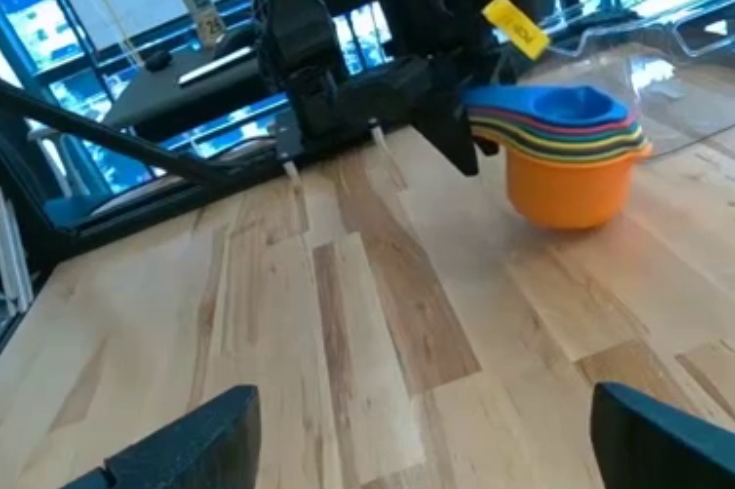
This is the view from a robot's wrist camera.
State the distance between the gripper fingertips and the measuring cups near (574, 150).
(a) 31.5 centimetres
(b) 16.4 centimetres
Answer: a
